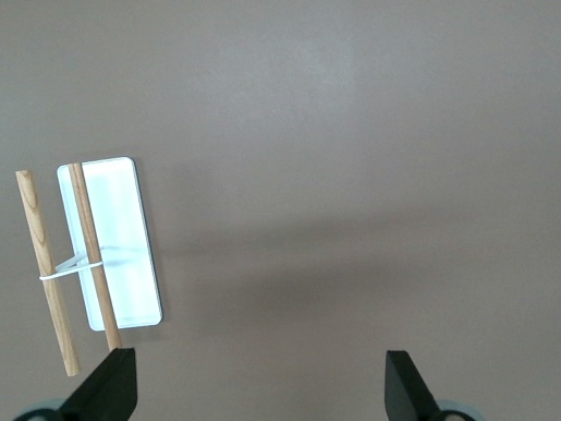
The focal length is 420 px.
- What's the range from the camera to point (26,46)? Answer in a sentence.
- The estimated depth of point (26,46) from the camera is 508 mm.
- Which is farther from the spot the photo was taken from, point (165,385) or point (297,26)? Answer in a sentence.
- Comparing how far point (165,385) and point (297,26) are from the camera, the farther is point (165,385).
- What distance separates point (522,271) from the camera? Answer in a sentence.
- From the viewpoint of this photo, point (522,271) is 537 mm away.
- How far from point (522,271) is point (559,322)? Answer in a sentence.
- distance from point (559,322) to point (522,271) is roughly 91 mm
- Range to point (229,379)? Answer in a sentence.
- Point (229,379) lies at roughly 589 mm from the camera.
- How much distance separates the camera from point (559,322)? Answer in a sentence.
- In this image, the depth of point (559,322) is roughly 550 mm.
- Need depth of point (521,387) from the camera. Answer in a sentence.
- The distance from the camera to point (521,387) is 570 mm.
